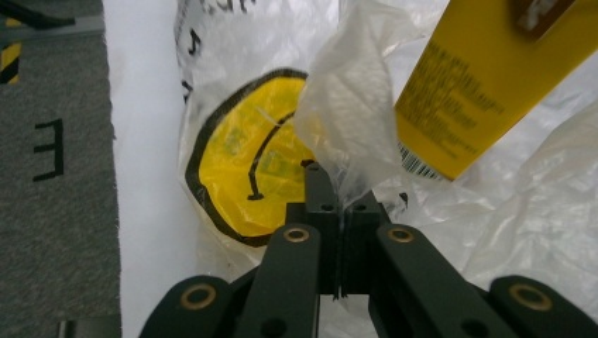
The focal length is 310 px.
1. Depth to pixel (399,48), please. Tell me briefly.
The camera sees pixel (399,48) at a depth of 20.6 centimeters.
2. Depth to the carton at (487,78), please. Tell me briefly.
The camera sees the carton at (487,78) at a depth of 9.8 centimeters.
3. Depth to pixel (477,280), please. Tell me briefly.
The camera sees pixel (477,280) at a depth of 12.7 centimeters.
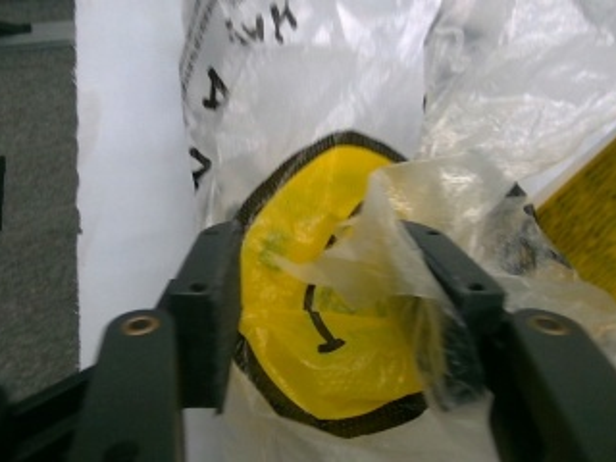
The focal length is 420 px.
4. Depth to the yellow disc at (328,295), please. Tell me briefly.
The camera sees the yellow disc at (328,295) at a depth of 9.8 centimeters.
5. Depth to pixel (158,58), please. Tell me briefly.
The camera sees pixel (158,58) at a depth of 18.7 centimeters.
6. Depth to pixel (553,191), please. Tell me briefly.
The camera sees pixel (553,191) at a depth of 11.1 centimeters.
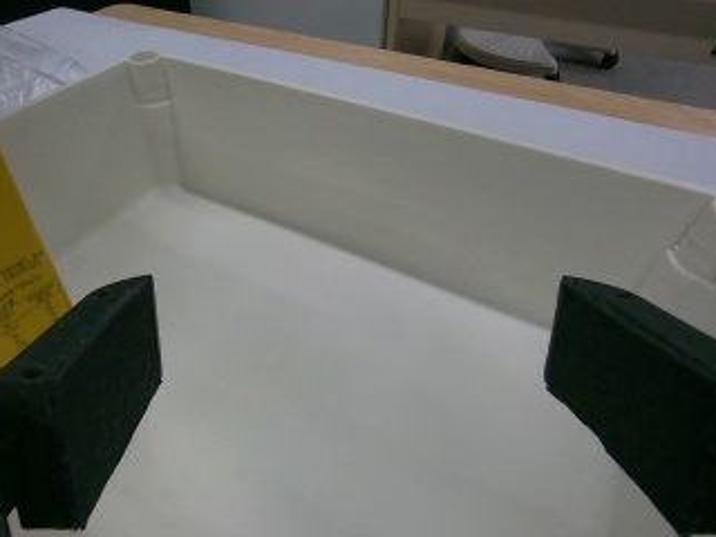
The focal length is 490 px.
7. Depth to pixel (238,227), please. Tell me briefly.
The camera sees pixel (238,227) at a depth of 27.3 centimeters.
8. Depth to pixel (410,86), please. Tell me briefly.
The camera sees pixel (410,86) at a depth of 41.2 centimeters.
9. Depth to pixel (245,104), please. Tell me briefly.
The camera sees pixel (245,104) at a depth of 24.4 centimeters.
